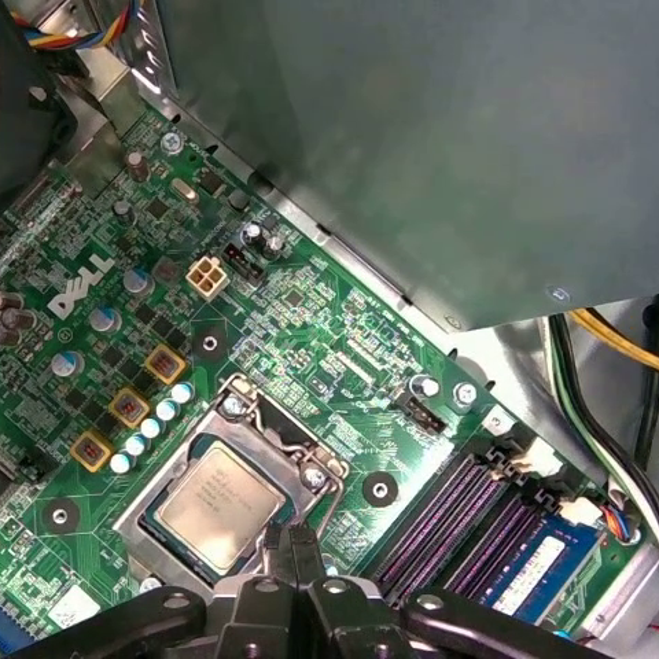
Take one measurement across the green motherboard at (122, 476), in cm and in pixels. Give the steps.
Actual size ≈ 15.9 cm
Opposite edges: (8, 612), (317, 246)
Size in pixels = √((317 − 8)² + (612 − 246)²) = 479 px
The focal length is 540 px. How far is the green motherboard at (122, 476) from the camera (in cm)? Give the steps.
Depth = focal length × actual size ÷ size in pixels = 540 × 15.9 ÷ 479 = 17.9 cm
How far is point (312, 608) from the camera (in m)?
0.105
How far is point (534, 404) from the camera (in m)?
0.194
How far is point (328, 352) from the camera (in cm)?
18.6
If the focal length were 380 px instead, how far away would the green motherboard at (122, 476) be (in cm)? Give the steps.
Depth = focal length × actual size ÷ size in pixels = 380 × 15.9 ÷ 479 = 12.6 cm
